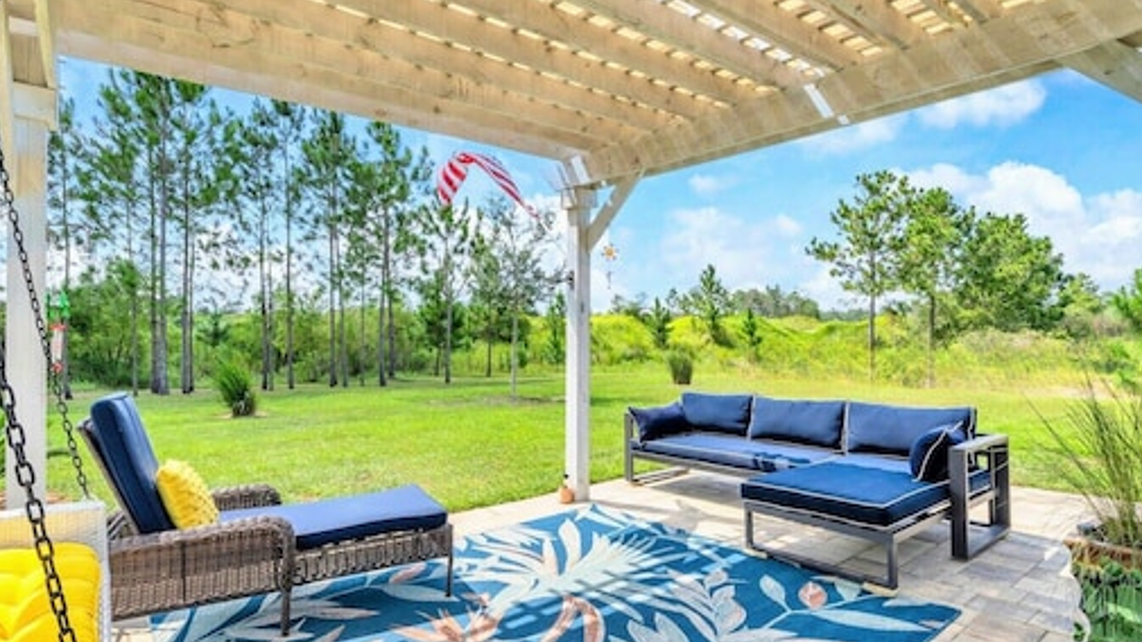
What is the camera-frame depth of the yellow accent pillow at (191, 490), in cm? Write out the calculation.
Edges: (169, 460), (201, 527)
Physical span across the line of sight ~ 33.7 cm
Apparent span = sqrt((201 - 169)**2 + (527 - 460)**2) = 74 px
Focal length ~ 610 px
Depth = focal length * physical span / apparent span = 610 * 33.7 / 74 = 277.8 cm
